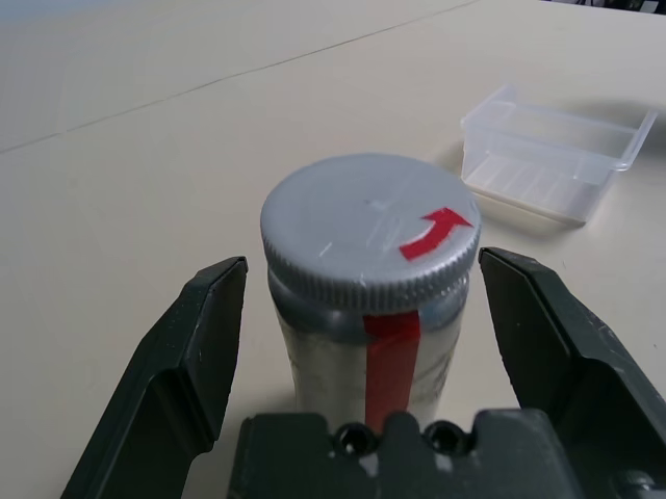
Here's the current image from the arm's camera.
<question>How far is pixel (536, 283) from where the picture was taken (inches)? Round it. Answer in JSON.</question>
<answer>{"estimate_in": 4}</answer>
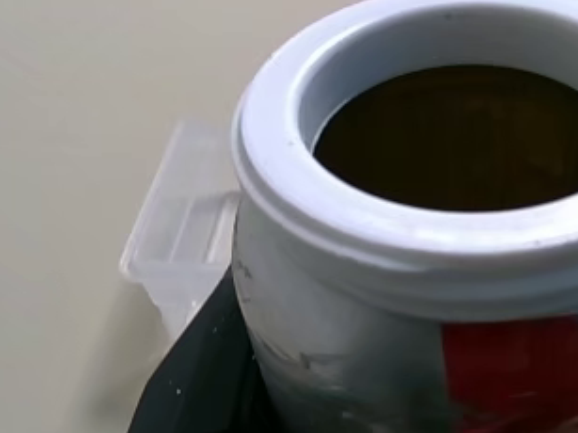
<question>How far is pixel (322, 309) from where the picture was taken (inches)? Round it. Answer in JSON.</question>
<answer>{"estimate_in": 3}</answer>
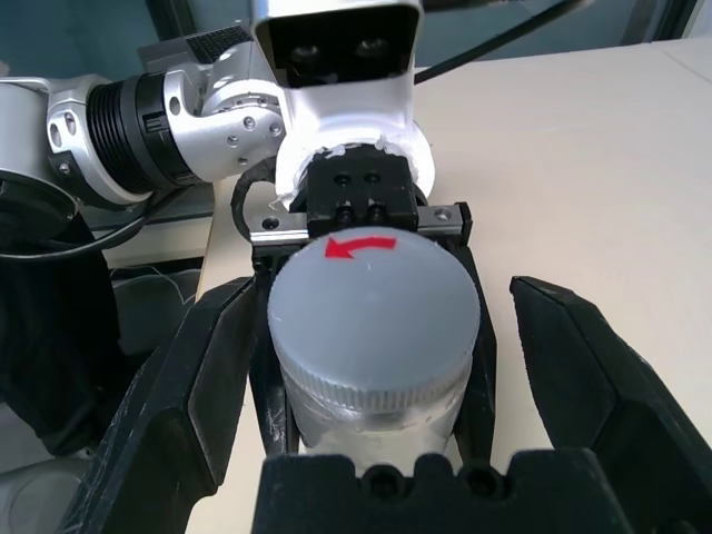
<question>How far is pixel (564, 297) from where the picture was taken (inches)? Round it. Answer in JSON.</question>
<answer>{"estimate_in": 4}</answer>
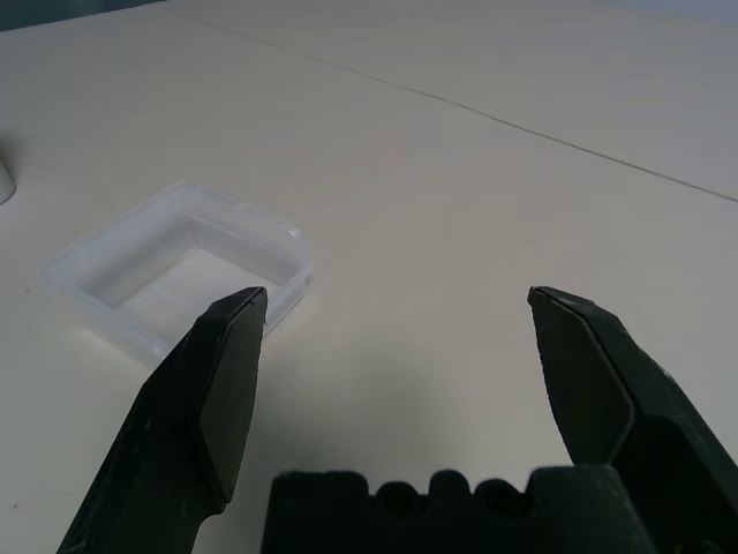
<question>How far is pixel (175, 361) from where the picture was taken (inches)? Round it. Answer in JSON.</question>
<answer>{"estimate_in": 4}</answer>
